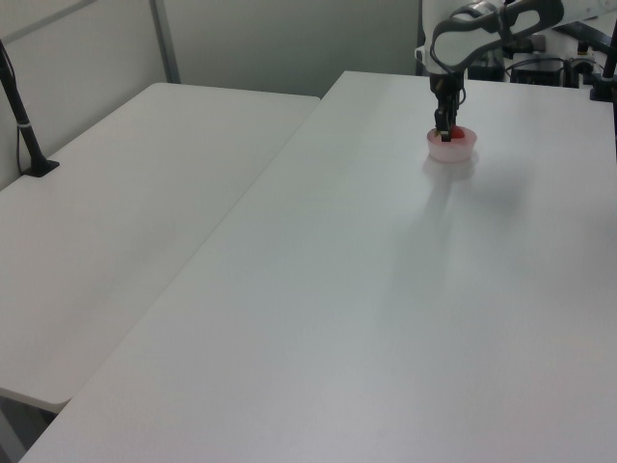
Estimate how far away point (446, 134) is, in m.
1.373
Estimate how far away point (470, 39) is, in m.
1.085
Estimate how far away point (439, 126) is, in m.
1.343
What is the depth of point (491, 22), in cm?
105.0
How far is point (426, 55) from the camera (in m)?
1.273
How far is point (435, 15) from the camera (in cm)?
119.6
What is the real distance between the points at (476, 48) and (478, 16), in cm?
7.6
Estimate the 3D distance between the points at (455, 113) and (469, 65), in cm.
26.7
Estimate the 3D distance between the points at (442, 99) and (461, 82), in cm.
5.5
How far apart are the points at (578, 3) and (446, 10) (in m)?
0.278
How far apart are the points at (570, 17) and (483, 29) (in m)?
0.144
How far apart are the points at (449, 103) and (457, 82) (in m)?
0.055
